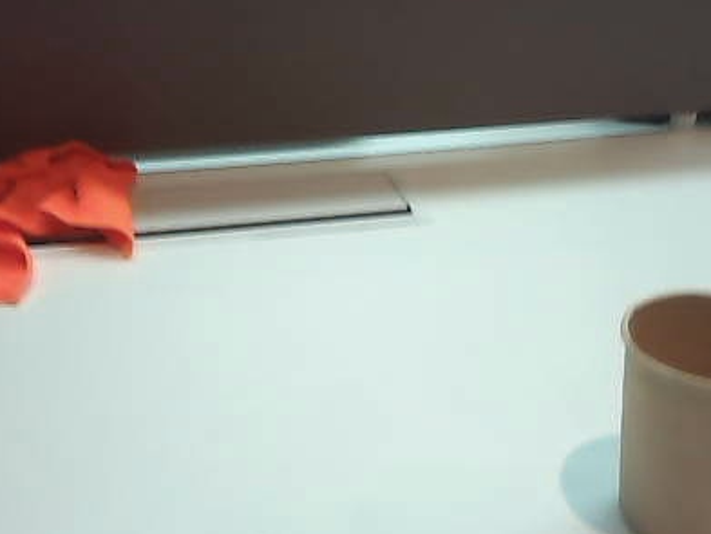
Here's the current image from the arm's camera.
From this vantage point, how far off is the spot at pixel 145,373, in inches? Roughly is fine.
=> I'd say 18 in.
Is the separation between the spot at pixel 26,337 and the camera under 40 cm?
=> No
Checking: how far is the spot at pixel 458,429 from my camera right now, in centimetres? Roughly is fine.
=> It's roughly 41 cm from the lens.
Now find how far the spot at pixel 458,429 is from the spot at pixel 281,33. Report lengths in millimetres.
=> roughly 405 mm
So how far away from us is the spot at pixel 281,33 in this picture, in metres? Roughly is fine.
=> Depth: 0.69 m.
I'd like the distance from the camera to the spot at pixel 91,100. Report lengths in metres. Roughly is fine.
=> Depth: 0.68 m.
